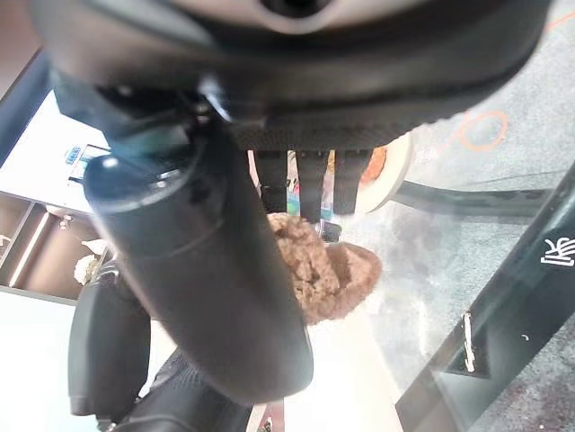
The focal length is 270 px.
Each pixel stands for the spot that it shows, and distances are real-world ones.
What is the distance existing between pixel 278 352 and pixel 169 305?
0.112 ft

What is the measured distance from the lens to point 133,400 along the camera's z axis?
149 millimetres

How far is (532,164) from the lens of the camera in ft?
1.771

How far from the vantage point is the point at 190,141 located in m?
0.052

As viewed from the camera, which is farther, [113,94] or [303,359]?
[303,359]

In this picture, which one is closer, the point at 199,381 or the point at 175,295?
the point at 175,295

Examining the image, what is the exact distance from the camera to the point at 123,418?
0.484 feet

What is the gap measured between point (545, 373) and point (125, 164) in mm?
354

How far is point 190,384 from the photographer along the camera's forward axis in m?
0.146

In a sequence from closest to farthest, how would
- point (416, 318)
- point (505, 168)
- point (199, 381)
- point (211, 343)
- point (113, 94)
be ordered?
point (113, 94) → point (211, 343) → point (199, 381) → point (505, 168) → point (416, 318)

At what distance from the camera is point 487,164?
586 millimetres

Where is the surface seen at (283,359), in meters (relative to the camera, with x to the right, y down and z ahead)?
(-0.001, 0.039, 0.079)

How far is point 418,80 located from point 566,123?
72.6 centimetres

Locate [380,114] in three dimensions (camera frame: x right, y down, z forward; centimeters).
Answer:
(1.9, -2.3, 5.5)

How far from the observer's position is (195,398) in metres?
0.139

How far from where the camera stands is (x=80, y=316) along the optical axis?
0.148m

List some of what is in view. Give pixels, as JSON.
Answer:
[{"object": "tan cloth", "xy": [314, 271]}]

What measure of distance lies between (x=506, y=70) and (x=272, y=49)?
4.1 cm
